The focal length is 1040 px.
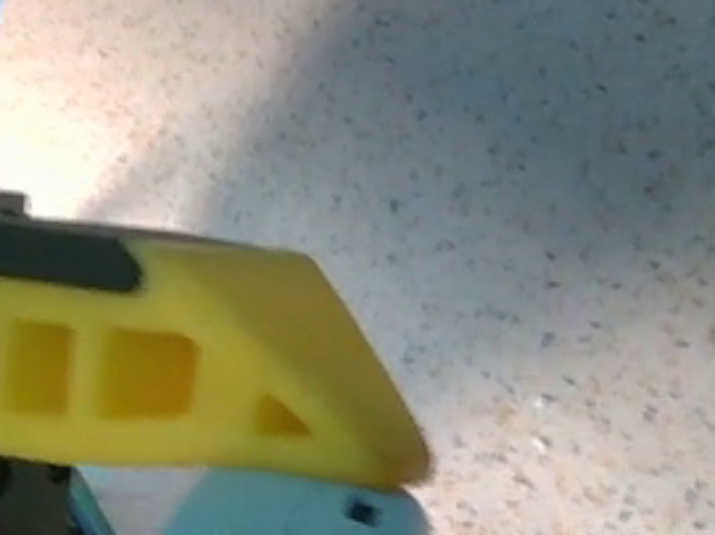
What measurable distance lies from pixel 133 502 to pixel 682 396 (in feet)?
0.848

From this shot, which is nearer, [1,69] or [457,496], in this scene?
[457,496]

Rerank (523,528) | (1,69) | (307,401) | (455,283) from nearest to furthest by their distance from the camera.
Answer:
(307,401)
(523,528)
(455,283)
(1,69)

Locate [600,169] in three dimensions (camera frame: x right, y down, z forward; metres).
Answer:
(0.060, -0.024, 0.265)

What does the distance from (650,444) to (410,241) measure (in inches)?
3.95

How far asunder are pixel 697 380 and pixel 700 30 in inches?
3.21

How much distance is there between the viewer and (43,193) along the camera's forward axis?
52.3cm

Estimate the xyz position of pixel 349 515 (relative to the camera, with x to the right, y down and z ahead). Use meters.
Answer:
(-0.001, 0.023, 0.095)

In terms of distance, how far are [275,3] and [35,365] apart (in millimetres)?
291

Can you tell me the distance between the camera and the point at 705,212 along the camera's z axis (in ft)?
0.793

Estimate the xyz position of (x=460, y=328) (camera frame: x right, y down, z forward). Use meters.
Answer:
(0.029, 0.017, 0.295)

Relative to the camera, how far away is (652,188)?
0.253m

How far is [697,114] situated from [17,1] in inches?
17.44

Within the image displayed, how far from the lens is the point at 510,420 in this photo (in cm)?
27.8

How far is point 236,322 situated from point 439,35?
0.224 metres

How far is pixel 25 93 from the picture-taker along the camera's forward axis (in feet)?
1.830

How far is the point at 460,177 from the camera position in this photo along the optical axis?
30.1cm

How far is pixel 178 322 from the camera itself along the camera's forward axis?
4.21 inches

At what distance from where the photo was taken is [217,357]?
106 millimetres

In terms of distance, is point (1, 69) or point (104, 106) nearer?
point (104, 106)

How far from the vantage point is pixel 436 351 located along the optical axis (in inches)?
11.86

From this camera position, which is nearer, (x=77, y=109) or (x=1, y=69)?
(x=77, y=109)

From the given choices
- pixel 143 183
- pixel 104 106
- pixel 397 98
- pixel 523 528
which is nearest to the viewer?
pixel 523 528
